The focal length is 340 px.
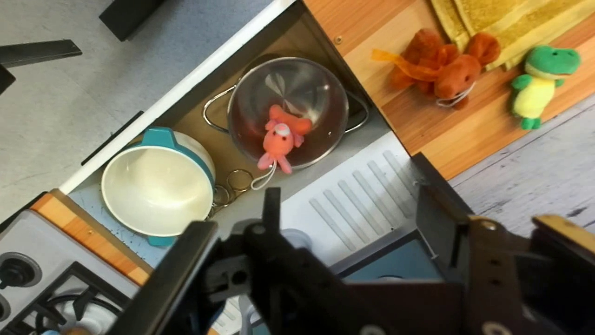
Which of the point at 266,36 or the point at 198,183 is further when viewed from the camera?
the point at 198,183

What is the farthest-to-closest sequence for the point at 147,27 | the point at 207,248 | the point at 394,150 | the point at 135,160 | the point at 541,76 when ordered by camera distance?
the point at 147,27, the point at 135,160, the point at 394,150, the point at 541,76, the point at 207,248

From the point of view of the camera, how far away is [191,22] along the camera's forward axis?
835 mm

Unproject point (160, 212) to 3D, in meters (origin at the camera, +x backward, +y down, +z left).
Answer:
(-0.451, 0.059, 0.180)

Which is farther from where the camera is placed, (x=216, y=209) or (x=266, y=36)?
(x=216, y=209)

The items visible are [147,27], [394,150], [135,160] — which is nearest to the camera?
[394,150]

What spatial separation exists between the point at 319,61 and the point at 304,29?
0.124 ft

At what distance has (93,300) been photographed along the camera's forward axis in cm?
39.3

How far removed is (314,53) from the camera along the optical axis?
1.250 feet

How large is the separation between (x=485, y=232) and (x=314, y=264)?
0.198 feet

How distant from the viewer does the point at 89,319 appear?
1.339ft

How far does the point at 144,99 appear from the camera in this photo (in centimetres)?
91.4

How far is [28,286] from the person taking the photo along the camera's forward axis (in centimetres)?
39.9

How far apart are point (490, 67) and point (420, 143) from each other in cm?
8.7

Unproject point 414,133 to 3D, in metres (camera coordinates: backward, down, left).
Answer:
(-0.331, -0.034, -0.115)

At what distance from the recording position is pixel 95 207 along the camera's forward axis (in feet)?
1.33

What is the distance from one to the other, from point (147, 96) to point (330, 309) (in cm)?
95.5

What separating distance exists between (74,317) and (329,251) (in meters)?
0.31

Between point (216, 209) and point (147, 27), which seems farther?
point (147, 27)

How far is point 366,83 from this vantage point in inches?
12.30

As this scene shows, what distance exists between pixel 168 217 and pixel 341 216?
230 mm

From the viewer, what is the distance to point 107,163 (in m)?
0.38

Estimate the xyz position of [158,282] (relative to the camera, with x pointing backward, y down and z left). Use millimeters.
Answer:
(-90, 30, 37)
